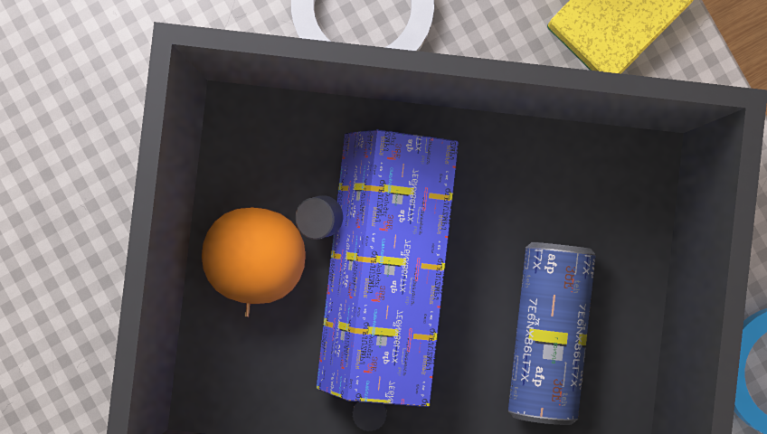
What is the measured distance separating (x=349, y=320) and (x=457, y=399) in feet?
0.425

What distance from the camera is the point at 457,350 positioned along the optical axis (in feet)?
4.149

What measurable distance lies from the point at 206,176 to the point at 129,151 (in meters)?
0.064

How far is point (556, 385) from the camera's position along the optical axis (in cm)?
121.1

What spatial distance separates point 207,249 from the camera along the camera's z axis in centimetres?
120.7

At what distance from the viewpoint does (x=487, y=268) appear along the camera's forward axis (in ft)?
4.154

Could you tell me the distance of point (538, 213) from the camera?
126.7 centimetres

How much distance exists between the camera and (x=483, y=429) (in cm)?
126.3

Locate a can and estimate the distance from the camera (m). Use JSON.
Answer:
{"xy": [552, 334], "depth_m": 1.212}

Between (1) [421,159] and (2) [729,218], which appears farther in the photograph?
(1) [421,159]

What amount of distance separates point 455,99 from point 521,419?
245 mm

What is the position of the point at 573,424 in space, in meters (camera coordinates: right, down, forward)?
(0.148, 0.161, 1.263)

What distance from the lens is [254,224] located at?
119.7 centimetres

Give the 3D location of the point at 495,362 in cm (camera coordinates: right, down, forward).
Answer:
(8.7, 11.3, 126.4)

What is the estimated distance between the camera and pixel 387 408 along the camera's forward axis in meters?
1.263

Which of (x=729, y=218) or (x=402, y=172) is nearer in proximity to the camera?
(x=729, y=218)

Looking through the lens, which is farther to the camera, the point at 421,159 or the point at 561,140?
the point at 561,140

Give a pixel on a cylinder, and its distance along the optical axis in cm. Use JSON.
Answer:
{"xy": [318, 217], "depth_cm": 121.3}

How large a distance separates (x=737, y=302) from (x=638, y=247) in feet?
0.729
